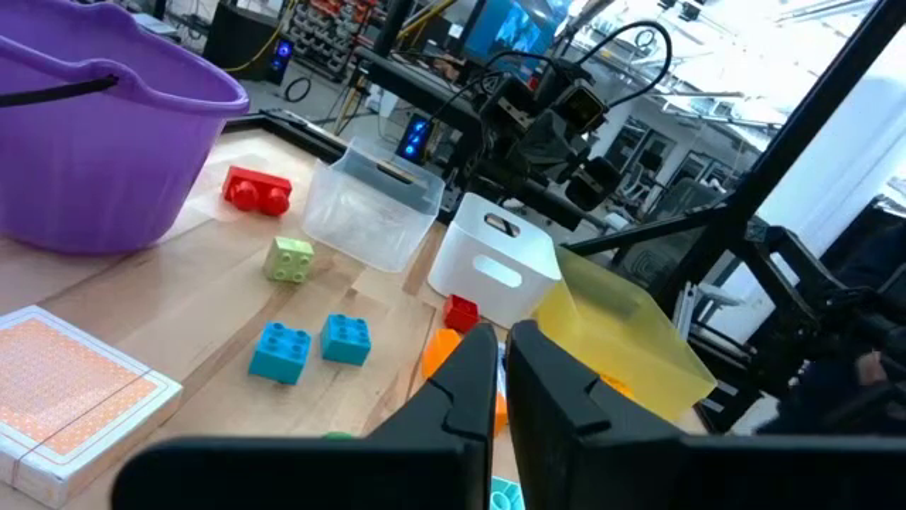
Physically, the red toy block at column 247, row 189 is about 6.4 cm in length.
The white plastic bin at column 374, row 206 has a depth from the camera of 47.3 cm.
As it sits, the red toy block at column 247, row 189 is 3.2 cm tall.
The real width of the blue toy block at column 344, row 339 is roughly 3.4 cm.
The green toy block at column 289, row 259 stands 3.1 cm high.
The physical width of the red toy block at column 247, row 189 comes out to 3.9 cm.
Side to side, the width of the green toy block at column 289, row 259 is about 3.3 cm.
